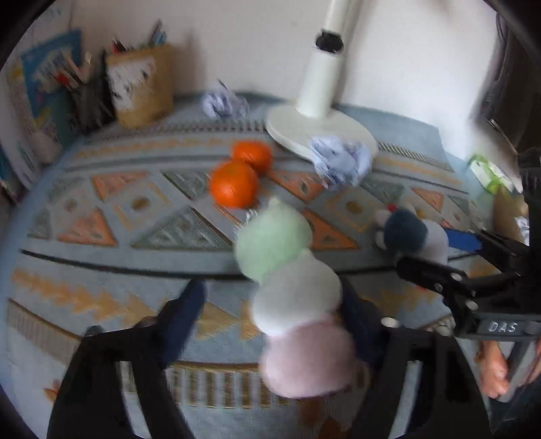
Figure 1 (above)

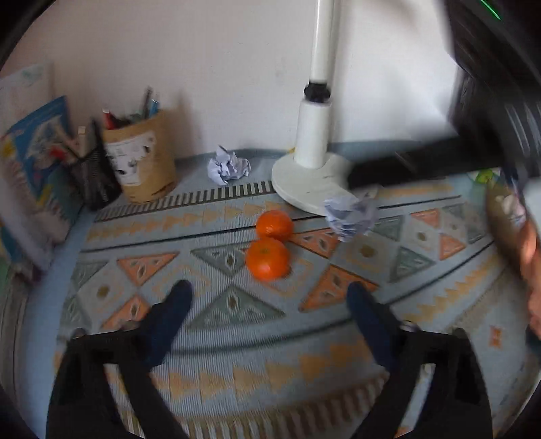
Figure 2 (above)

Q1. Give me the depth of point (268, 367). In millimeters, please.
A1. 142 mm

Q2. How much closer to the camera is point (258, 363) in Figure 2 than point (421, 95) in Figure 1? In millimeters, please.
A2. 129 mm

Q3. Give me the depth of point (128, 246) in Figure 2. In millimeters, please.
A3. 227 mm

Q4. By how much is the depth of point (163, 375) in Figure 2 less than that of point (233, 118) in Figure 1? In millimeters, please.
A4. 136 mm

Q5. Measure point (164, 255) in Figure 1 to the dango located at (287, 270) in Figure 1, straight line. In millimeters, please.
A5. 93 mm

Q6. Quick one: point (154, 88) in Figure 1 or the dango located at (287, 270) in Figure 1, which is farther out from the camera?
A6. point (154, 88) in Figure 1

